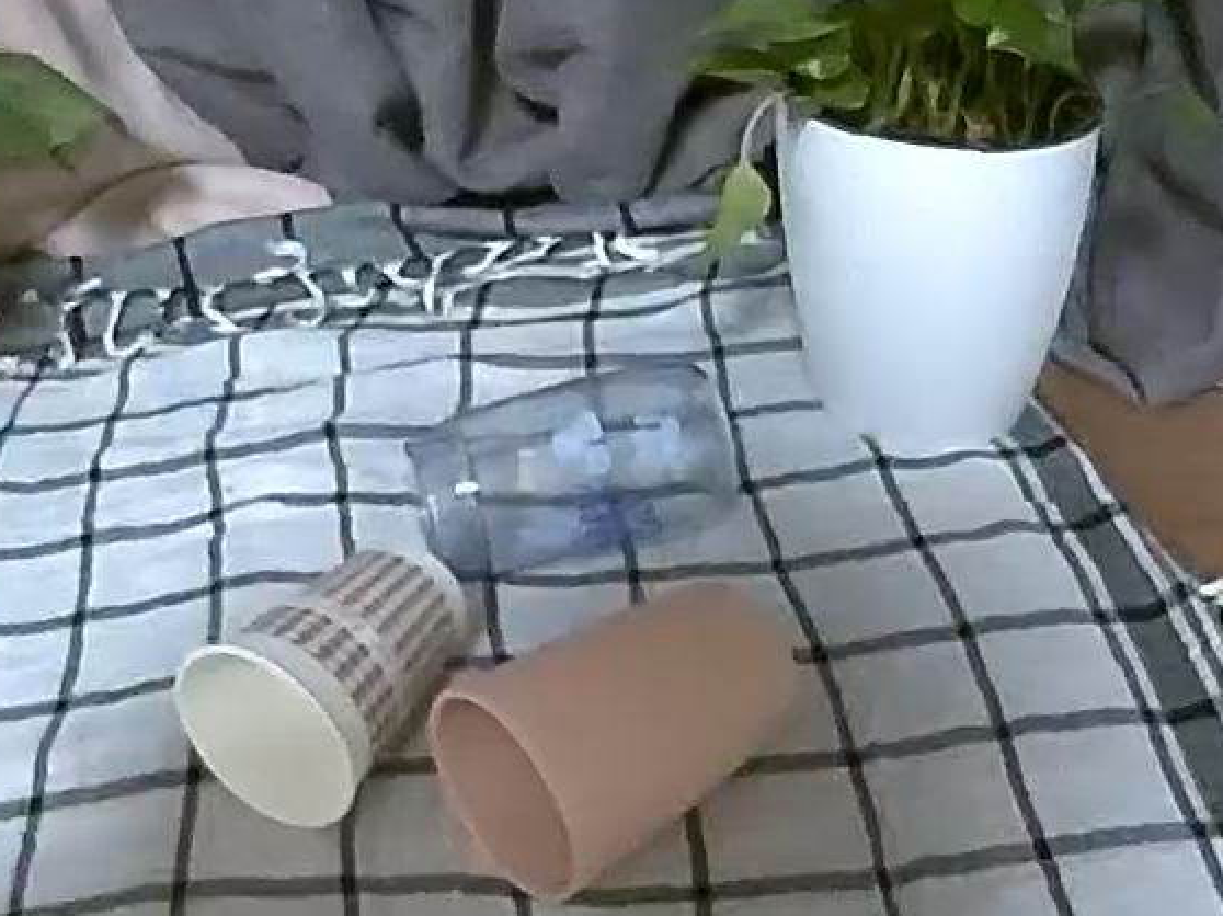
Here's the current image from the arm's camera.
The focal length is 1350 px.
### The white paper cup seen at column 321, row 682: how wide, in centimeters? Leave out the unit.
6.4

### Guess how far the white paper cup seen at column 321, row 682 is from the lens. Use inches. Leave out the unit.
16.6

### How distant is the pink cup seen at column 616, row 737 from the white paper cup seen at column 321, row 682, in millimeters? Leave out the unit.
96

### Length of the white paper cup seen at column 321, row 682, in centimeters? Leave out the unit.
10.3

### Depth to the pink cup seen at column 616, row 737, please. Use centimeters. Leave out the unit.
39.7

